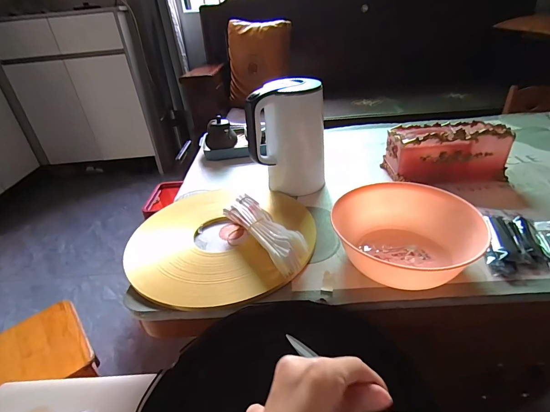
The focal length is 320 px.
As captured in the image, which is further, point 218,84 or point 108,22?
point 108,22

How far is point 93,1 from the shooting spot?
6.746 ft

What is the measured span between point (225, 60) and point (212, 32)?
183mm

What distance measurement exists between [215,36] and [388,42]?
3.533ft

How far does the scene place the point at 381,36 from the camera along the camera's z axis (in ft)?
6.267

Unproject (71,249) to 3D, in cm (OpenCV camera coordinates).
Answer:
(-104.4, 22.6, 165.2)

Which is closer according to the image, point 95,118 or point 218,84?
point 218,84

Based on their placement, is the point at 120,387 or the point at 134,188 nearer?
the point at 120,387

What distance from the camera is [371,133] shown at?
1096 millimetres

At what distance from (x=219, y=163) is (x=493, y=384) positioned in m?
0.875

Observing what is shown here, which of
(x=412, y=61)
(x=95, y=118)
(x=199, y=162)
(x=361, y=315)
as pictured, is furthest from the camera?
(x=95, y=118)

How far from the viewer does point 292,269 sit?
0.539 meters

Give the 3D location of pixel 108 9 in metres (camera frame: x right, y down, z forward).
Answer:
(-0.997, -1.177, 1.928)

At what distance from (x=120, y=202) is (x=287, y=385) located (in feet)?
6.842

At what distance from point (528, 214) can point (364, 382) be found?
0.641 m

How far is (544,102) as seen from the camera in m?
1.511

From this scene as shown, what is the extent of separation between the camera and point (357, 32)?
195.4 centimetres

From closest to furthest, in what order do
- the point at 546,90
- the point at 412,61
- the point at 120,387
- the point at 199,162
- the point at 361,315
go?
the point at 361,315 < the point at 120,387 < the point at 199,162 < the point at 546,90 < the point at 412,61

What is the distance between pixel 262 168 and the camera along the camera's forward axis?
0.928 meters

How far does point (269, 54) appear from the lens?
1895mm

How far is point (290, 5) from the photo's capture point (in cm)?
196.6

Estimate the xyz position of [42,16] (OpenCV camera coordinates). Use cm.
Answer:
(-131.0, -106.9, 181.4)

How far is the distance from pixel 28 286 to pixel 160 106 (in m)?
1.303
